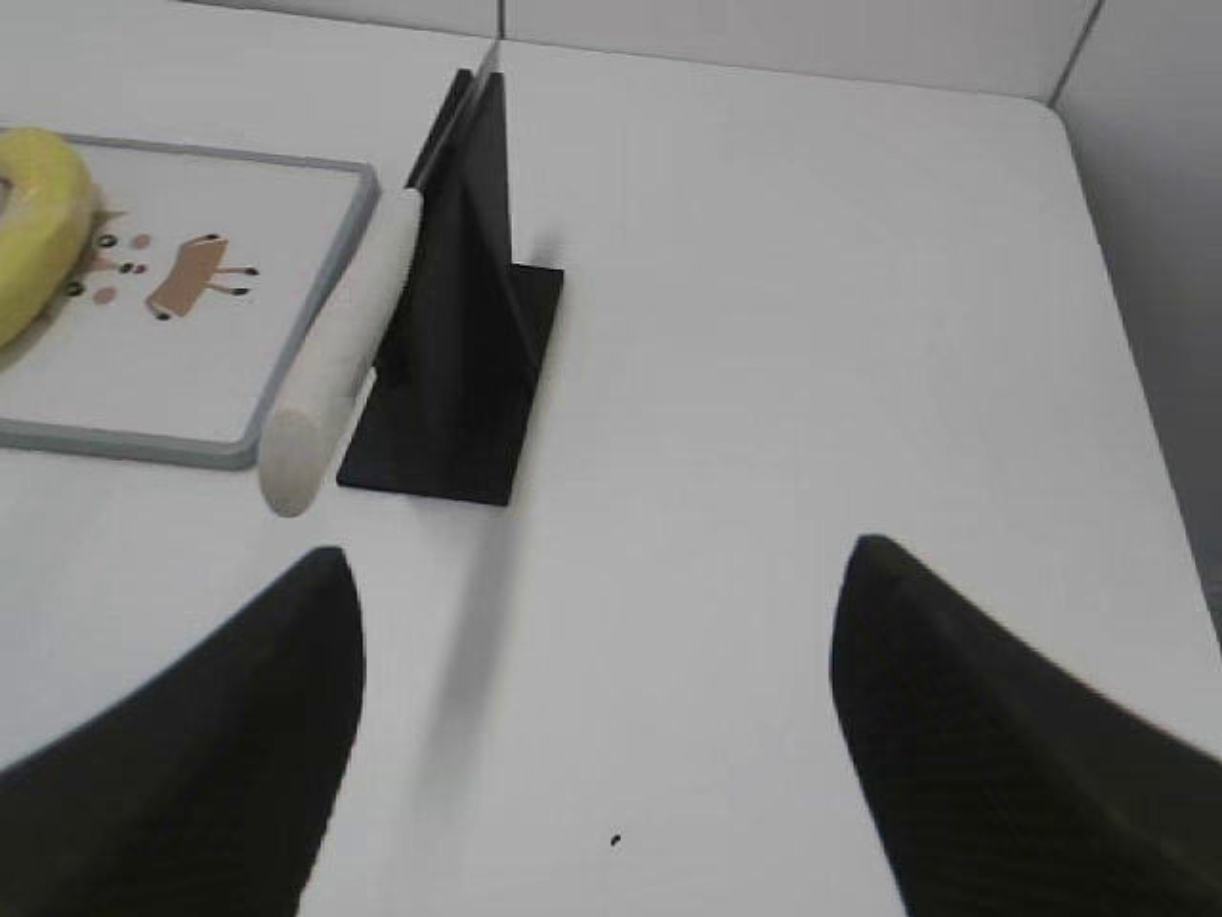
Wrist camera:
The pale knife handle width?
0.8 in

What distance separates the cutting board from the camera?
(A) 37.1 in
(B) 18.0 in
B

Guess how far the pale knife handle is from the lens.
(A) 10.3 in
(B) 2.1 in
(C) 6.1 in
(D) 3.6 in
A

